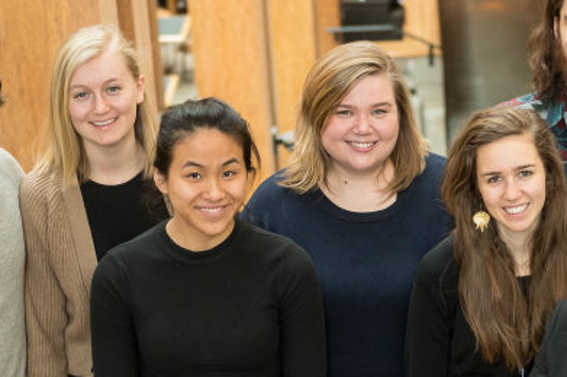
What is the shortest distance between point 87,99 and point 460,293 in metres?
1.01

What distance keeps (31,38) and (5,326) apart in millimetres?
2569

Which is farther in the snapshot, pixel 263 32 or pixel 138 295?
pixel 263 32

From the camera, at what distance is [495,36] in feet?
73.4

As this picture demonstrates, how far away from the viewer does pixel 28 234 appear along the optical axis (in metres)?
3.57

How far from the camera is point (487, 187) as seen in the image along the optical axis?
3170 millimetres

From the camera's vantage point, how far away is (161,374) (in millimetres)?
3336

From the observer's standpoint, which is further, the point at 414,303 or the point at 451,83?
the point at 451,83

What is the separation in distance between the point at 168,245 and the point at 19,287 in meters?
0.45

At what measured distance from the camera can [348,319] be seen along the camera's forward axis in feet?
11.2

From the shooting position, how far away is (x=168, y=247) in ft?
10.9

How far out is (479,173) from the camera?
126 inches

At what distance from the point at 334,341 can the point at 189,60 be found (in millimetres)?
16632

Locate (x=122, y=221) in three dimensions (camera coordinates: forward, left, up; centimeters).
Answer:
(361, 38, -8)

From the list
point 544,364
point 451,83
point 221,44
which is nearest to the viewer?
point 544,364

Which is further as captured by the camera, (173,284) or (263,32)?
(263,32)

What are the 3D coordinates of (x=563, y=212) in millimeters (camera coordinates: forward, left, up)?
(3213, -603, -50)

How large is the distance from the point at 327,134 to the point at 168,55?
53.5ft

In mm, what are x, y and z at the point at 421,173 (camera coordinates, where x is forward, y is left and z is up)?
(3488, -319, 36)

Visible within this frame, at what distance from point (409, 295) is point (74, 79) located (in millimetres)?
928

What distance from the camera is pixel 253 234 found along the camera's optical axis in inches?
129

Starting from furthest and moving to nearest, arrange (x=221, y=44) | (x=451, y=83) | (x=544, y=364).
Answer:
(x=451, y=83)
(x=221, y=44)
(x=544, y=364)

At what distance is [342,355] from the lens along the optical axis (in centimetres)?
342
